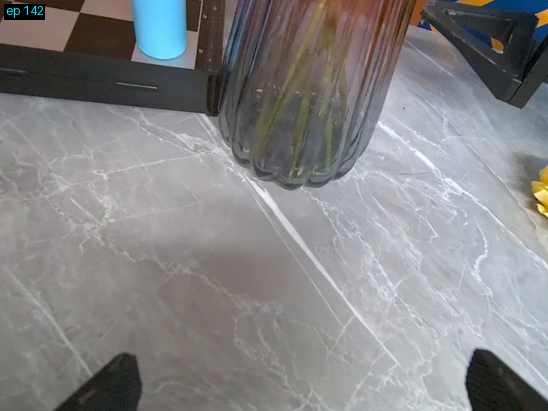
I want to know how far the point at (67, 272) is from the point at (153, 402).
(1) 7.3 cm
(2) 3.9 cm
1

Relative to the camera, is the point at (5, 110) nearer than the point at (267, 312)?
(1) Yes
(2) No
2

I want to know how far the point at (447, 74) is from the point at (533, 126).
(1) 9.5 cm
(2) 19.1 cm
1

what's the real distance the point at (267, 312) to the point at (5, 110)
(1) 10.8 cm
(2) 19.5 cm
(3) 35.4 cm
2

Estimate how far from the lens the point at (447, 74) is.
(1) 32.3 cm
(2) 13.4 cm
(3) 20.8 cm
1

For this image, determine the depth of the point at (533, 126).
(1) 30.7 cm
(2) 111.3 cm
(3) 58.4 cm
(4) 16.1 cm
1

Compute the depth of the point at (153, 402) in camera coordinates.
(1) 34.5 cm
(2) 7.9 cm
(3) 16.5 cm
3

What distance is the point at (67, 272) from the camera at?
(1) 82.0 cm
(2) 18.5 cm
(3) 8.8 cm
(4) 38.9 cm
2

